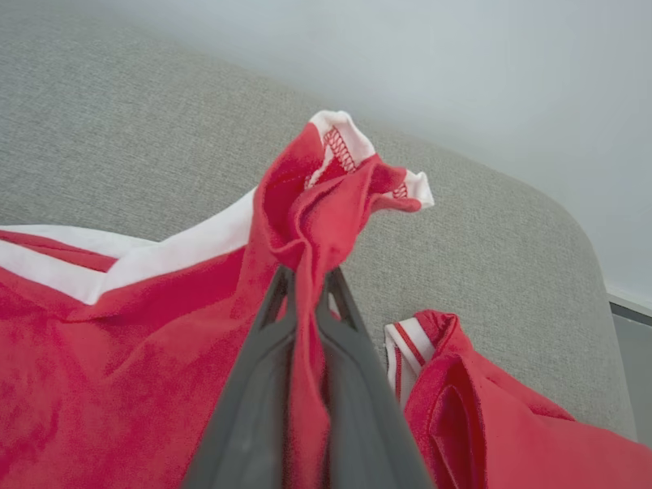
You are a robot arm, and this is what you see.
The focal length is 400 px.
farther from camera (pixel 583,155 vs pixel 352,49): pixel 583,155
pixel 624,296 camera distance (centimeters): 75
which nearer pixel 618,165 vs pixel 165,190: pixel 165,190
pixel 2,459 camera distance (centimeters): 13
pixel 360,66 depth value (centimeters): 45
